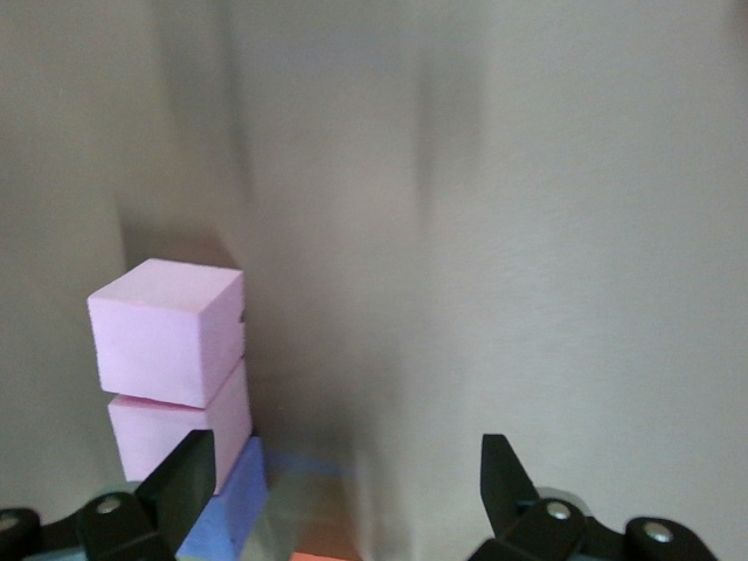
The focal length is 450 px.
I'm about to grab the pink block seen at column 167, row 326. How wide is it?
86 mm
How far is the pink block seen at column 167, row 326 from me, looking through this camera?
231 mm
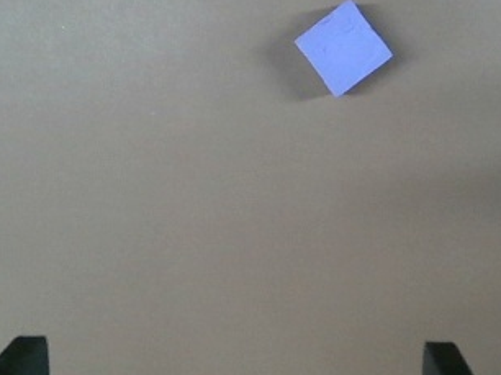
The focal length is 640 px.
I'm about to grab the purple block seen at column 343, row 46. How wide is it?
55 mm
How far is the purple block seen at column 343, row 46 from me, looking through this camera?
529 mm
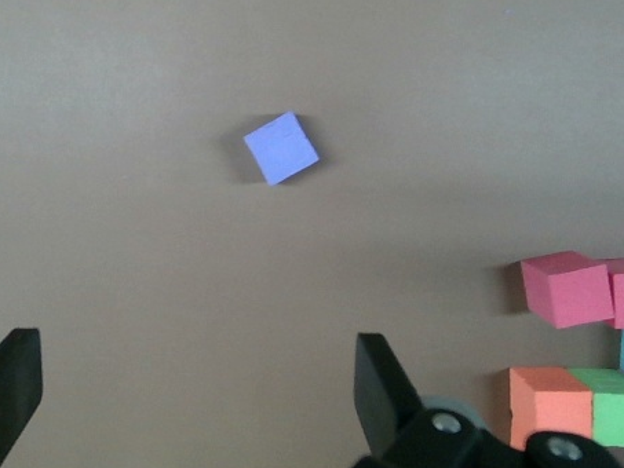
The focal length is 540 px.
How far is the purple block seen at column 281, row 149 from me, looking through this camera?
565 mm
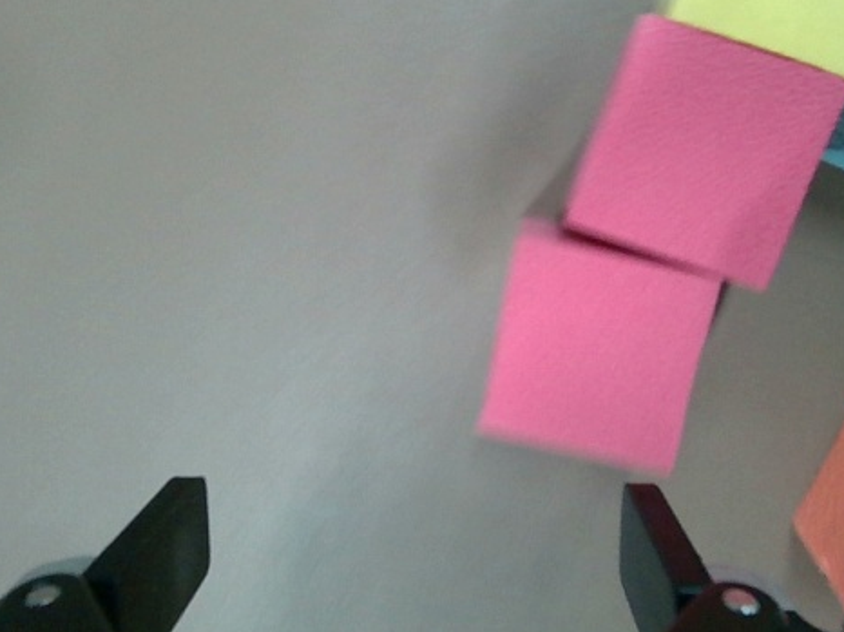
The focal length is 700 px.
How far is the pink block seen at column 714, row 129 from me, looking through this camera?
185 mm
